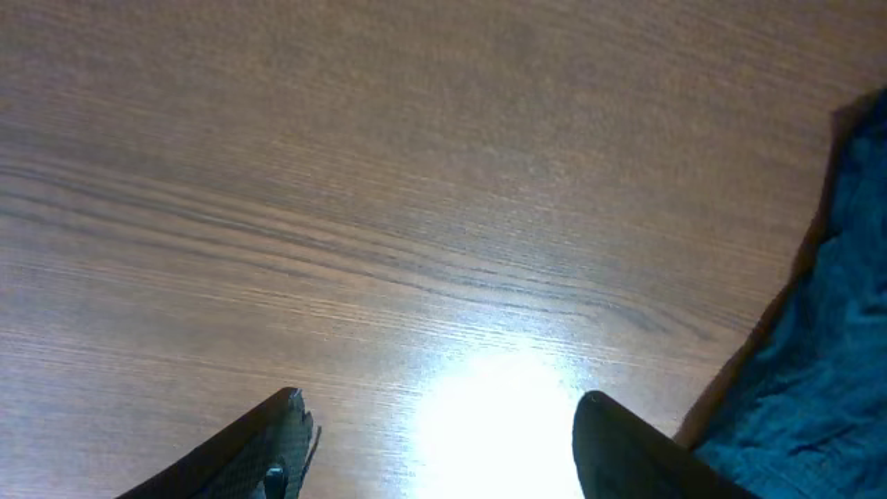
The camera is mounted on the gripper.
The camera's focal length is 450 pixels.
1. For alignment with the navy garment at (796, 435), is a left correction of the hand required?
No
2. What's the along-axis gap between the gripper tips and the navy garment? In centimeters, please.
Approximately 17.9 centimeters
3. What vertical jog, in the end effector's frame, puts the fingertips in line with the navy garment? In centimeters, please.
19.9 centimeters down
